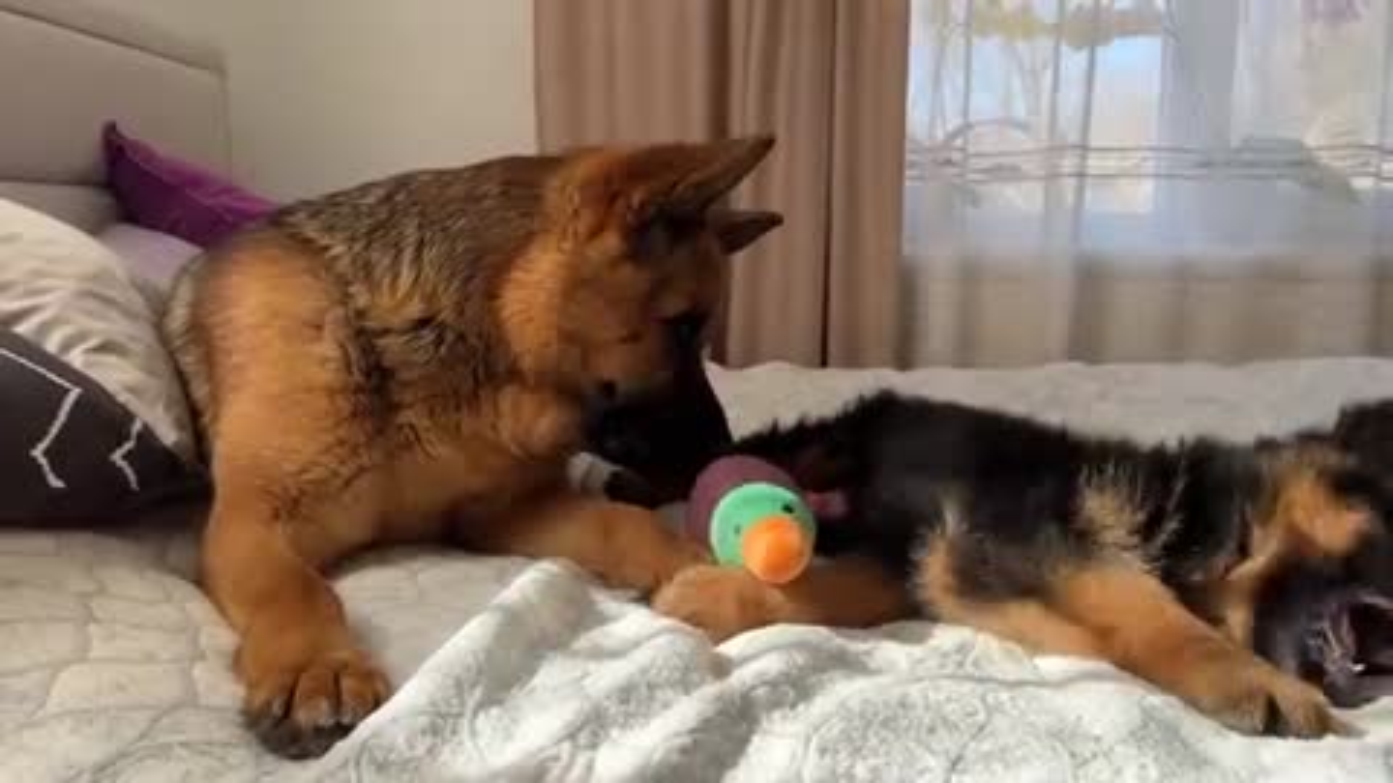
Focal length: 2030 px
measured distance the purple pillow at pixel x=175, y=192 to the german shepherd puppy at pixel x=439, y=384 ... 0.82 meters
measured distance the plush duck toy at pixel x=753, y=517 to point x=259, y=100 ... 2.00 meters
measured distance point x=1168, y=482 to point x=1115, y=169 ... 1.45 meters
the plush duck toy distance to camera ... 1.71 meters
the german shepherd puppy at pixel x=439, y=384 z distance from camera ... 1.87 meters
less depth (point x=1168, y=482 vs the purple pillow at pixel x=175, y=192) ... point x=1168, y=482
